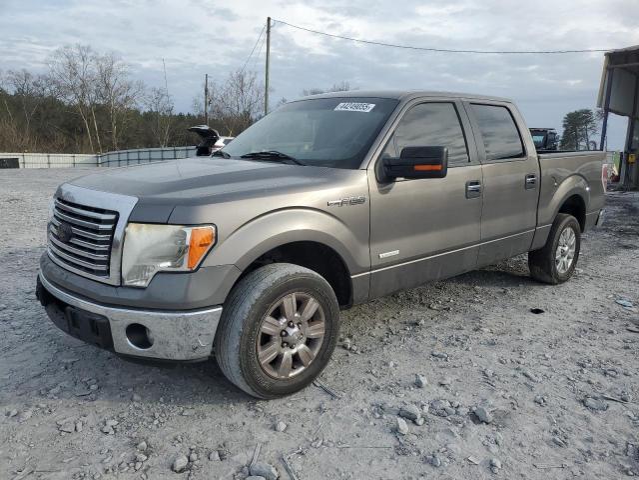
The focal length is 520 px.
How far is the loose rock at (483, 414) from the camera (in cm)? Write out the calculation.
Endpoints: (472, 414), (492, 414)
Physical size ≈ 10.8 cm
Apparent size = 492 − 472 = 20 px
Depth = focal length × physical size ÷ apparent size = 520 × 10.8 ÷ 20 = 280.8 cm
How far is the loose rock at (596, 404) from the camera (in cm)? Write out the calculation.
Endpoints: (582, 402), (608, 406)
Physical size ≈ 15.5 cm
Apparent size = √((608 − 582)² + (406 − 402)²) = 26 px
Depth = focal length × physical size ÷ apparent size = 520 × 15.5 ÷ 26 = 310.0 cm
